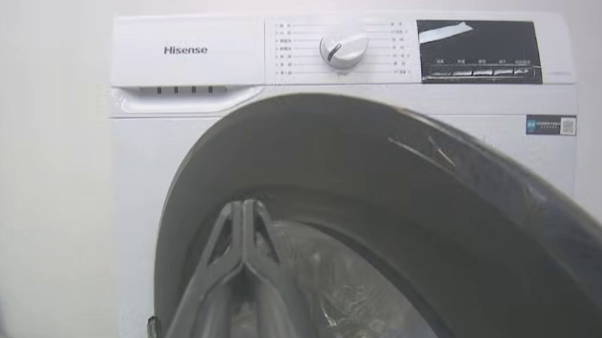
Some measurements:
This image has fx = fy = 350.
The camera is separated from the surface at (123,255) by 0.42 m.
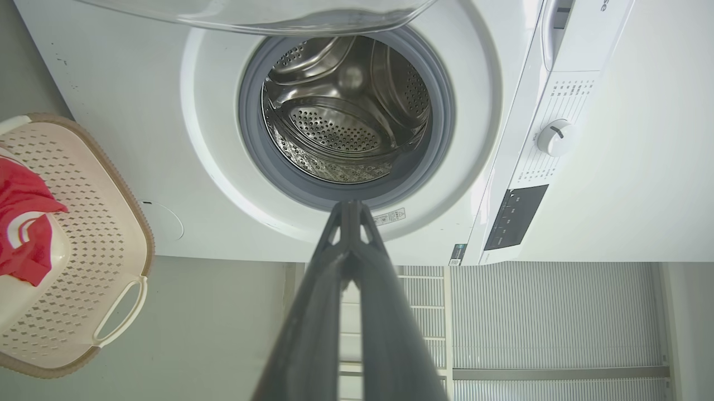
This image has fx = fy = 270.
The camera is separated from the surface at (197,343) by 0.84 m.
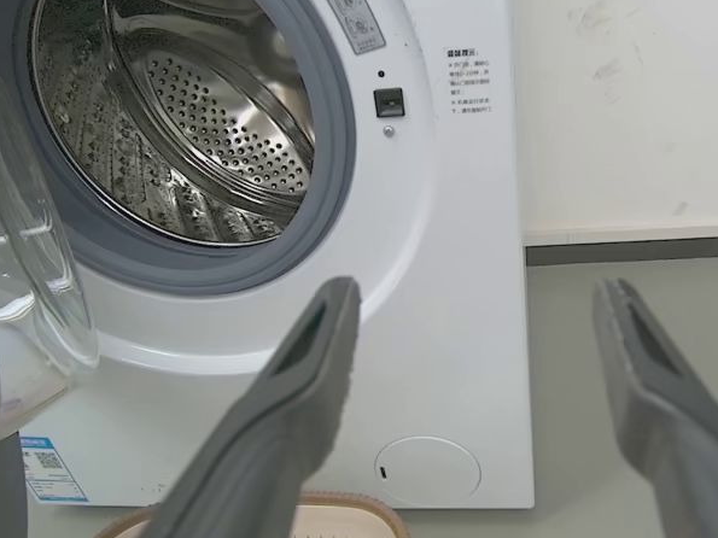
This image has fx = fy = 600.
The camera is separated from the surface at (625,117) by 0.96 m.
